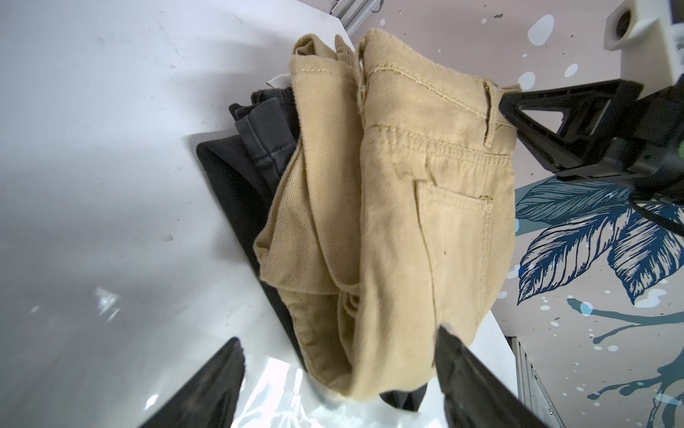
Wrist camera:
**If the gripper were to line up with the tan folded cloth trousers at pixel 407,222, would it shift left or right?**
right

**Along the approach direction, how far is the tan folded cloth trousers at pixel 407,222 past the fingertips?**
2.2 inches

